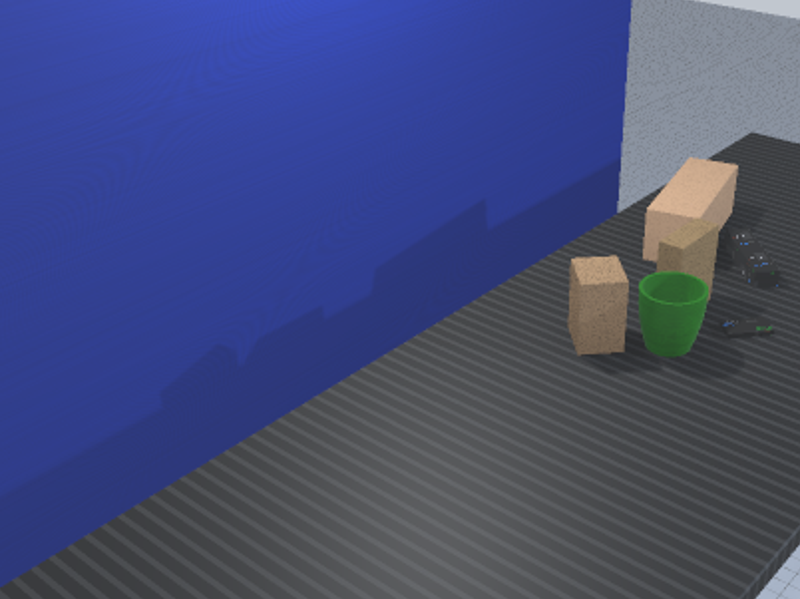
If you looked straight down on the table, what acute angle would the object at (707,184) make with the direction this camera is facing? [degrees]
32
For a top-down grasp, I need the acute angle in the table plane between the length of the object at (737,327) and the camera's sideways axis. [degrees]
5
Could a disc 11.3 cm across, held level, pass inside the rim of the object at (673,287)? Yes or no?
No
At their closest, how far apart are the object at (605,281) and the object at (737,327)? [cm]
12.6
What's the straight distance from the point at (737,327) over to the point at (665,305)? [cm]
13.4
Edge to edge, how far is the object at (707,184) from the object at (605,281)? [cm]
17.6
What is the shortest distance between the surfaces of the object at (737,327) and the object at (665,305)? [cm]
4.3
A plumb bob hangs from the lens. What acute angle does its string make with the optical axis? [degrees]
61
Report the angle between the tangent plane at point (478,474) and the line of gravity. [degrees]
90
